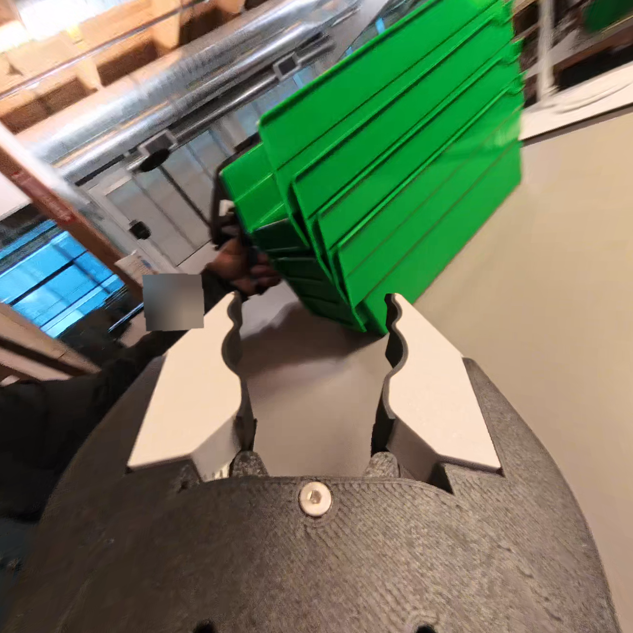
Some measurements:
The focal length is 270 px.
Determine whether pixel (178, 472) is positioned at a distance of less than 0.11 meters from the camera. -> Yes.
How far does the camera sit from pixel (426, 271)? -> 0.26 meters.
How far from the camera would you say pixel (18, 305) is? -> 4.37 meters.
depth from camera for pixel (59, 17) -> 1.81 meters.
